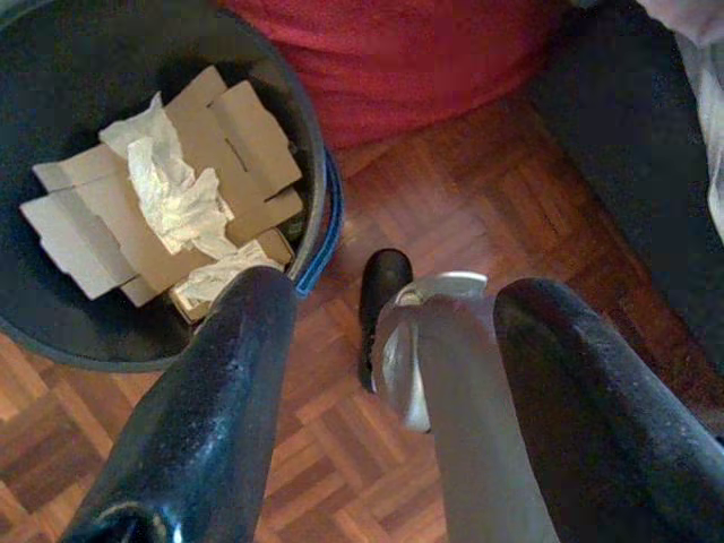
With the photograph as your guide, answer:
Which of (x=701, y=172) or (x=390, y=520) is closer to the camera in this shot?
(x=701, y=172)

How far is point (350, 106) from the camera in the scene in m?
0.49

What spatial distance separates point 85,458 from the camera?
634 millimetres

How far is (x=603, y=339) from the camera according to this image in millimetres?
72

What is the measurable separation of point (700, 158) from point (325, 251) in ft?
1.25

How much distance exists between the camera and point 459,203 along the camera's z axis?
2.128 ft

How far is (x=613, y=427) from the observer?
61mm

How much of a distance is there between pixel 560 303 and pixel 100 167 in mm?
495

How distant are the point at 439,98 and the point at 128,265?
0.39 m

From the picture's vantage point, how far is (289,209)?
45.0cm

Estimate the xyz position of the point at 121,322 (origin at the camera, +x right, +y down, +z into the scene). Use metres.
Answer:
(-0.222, 0.047, 0.430)

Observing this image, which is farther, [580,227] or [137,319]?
[580,227]

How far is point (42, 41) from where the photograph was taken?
36.2cm

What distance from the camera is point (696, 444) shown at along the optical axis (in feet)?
0.18

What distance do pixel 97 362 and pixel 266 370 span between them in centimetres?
33.1

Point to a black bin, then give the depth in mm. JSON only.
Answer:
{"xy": [80, 58], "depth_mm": 394}

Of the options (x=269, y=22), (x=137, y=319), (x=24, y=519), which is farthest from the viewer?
(x=24, y=519)

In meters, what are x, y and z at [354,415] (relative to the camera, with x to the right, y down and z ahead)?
(-0.005, 0.204, 0.650)
